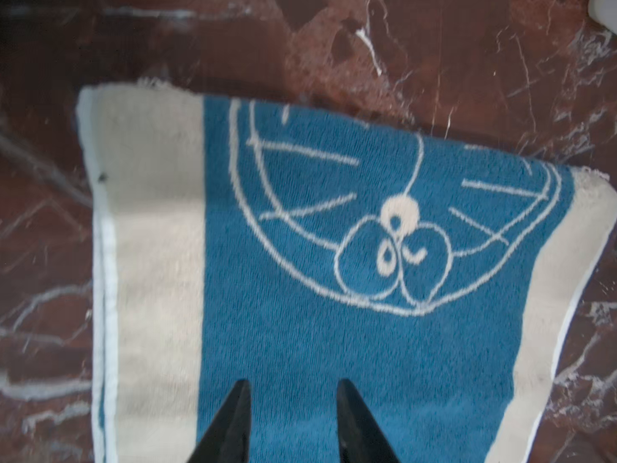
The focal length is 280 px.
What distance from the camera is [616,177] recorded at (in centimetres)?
26.0

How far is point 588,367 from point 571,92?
0.832 feet

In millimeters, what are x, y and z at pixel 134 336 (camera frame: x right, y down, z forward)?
(-102, 57, 160)

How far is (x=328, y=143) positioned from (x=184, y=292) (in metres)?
0.117

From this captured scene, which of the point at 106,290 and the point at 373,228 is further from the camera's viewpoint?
the point at 373,228

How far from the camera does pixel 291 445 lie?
0.205 metres

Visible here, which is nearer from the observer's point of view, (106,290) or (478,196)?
(106,290)

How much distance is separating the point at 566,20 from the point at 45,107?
33.2cm

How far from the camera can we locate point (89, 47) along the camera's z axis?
0.135m

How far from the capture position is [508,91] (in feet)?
0.692

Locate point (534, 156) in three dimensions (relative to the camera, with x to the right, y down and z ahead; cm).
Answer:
(17.4, -5.4, 23.0)

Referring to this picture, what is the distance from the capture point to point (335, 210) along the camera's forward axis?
7.02 inches

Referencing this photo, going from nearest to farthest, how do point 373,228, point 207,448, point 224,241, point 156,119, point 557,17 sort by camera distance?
1. point 207,448
2. point 156,119
3. point 224,241
4. point 373,228
5. point 557,17

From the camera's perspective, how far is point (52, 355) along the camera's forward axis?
0.508ft

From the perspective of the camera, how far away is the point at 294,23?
6.32 inches

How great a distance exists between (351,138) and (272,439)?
0.197 metres

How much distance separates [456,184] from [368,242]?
0.229 ft

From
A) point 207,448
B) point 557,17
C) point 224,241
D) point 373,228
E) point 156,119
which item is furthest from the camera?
point 557,17

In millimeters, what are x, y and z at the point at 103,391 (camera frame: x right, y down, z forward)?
(-122, 89, 162)

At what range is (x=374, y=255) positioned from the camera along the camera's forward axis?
19.4 cm

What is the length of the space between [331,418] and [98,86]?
241 millimetres

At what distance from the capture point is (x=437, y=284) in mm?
216

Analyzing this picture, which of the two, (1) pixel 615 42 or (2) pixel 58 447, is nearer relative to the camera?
(2) pixel 58 447
